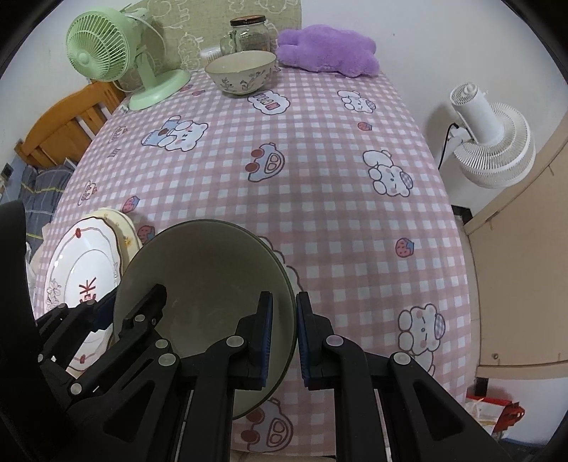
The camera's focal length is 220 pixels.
Operator: Tell me if the surface at <230, 130> is farther away than the surface at <254, 274>. Answer in JSON.
Robot: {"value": true}
Operator: What is the depth value of the surface at <307, 279>? In cm, please. Answer in JSON.
Robot: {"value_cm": 20.7}
Operator: Of the surface at <235, 304> and the surface at <397, 246>, which one is farther from the camera? Answer in JSON.
Robot: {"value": "surface at <397, 246>"}
Operator: Tell me the distance from the camera to the surface at <163, 273>. In cm, please. Answer in JSON.
Robot: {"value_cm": 14.3}
Operator: Estimate the distance from the camera to the surface at <360, 273>. In cm, please. Answer in JSON.
Robot: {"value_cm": 20.6}
